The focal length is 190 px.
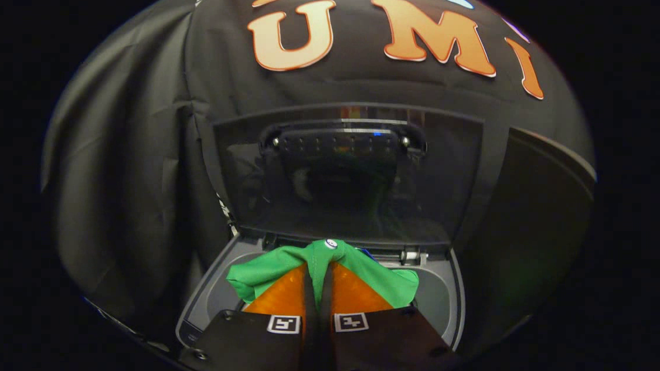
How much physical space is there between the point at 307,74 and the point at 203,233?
79.6 cm

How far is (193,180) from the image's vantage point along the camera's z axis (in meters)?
0.574

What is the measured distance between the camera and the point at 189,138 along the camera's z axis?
520 mm

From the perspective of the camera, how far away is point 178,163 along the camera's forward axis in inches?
19.01

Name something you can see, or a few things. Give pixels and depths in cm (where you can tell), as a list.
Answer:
- small white round tag (330,243)
- raised lid (348,173)
- black-and-white square marker (283,324)
- bright green garment (266,270)
- washing machine (214,297): 24.3 cm

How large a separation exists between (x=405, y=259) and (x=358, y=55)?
59.4cm

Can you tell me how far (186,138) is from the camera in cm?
51.3

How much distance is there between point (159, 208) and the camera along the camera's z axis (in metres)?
0.413

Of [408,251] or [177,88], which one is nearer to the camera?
[408,251]

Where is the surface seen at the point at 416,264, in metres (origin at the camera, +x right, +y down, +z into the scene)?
(0.164, 0.170, 0.298)

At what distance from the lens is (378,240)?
12.32 inches

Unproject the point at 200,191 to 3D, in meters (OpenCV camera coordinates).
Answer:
(-0.506, 0.032, 0.616)

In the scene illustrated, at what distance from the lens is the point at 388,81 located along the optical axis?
0.437 metres

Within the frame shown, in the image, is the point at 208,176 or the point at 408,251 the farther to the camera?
the point at 208,176

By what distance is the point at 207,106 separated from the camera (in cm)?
53.4

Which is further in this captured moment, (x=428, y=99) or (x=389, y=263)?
(x=428, y=99)

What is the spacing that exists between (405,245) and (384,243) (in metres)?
0.041

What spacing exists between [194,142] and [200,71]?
0.342m
